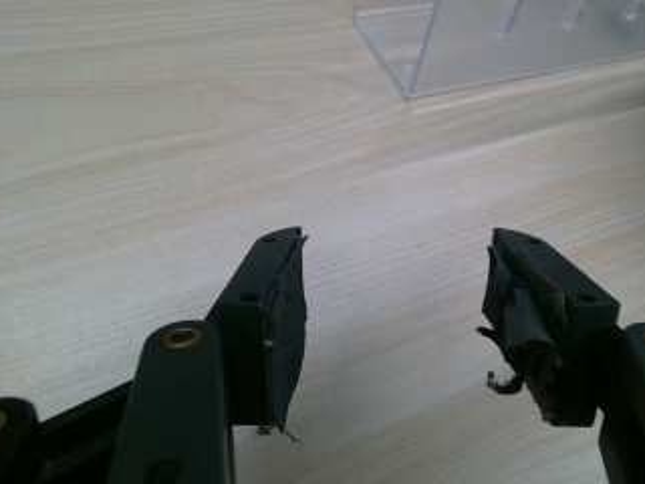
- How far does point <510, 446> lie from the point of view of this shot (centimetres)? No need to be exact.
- 12 centimetres.
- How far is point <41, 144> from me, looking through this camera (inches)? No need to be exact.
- 6 inches.
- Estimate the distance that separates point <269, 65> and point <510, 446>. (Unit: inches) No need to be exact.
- 7 inches.
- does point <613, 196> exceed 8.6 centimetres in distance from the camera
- Yes.
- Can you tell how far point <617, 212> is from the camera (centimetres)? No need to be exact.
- 17 centimetres.
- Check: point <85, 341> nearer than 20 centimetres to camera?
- Yes.
